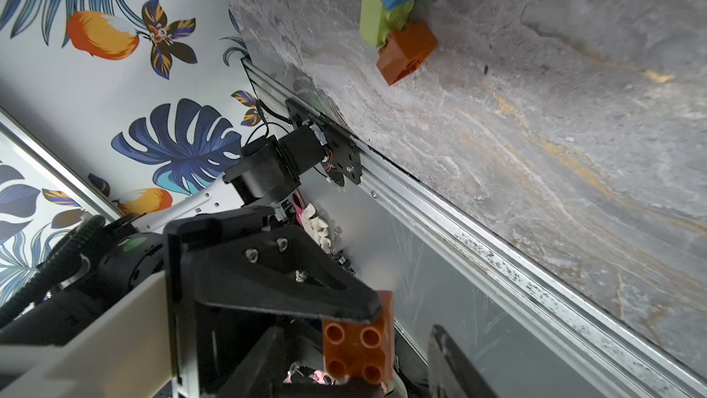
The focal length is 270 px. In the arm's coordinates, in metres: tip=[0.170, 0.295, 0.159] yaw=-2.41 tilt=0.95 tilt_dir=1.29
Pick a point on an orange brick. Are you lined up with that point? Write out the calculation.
Orange brick: at (359, 348)
Spot straight below the gripper: (568, 133)
Error right in the image ≈ -0.002 m
Error up in the image ≈ -0.020 m
Image right, in the arm's axes = (cos(yaw), sin(yaw)) = (cos(-2.41), sin(-2.41)) = (-0.744, -0.668)
Image up, in the arm's axes = (-sin(yaw), cos(yaw)) = (0.668, -0.744)
Move = error right × image right + error up × image up = -0.002 × (-0.744, -0.668) + (-0.020) × (0.668, -0.744) = (-0.012, 0.016) m
Goal = tip + move = (0.170, 0.295) + (-0.012, 0.016) = (0.158, 0.311) m
Distance to move = √((-0.012)² + 0.016²) = 0.02000 m
Lined up (within 0.02 m)? 0.02000 ≥ 0.02, so no
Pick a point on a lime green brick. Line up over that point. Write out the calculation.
Lime green brick: at (381, 20)
Spot straight below the gripper: (568, 133)
Error right in the image ≈ -0.127 m
Error up in the image ≈ 0.025 m
Image right, in the arm's axes = (cos(yaw), sin(yaw)) = (cos(-2.41), sin(-2.41)) = (-0.744, -0.668)
Image up, in the arm's axes = (-sin(yaw), cos(yaw)) = (0.668, -0.744)
Move = error right × image right + error up × image up = -0.127 × (-0.744, -0.668) + 0.025 × (0.668, -0.744) = (0.111, 0.066) m
Goal = tip + move = (0.170, 0.295) + (0.111, 0.066) = (0.281, 0.361) m
Distance to move = √(0.111² + 0.066²) = 0.129 m
Already lined up (within 0.02 m)? 0.129 ≥ 0.02, so no
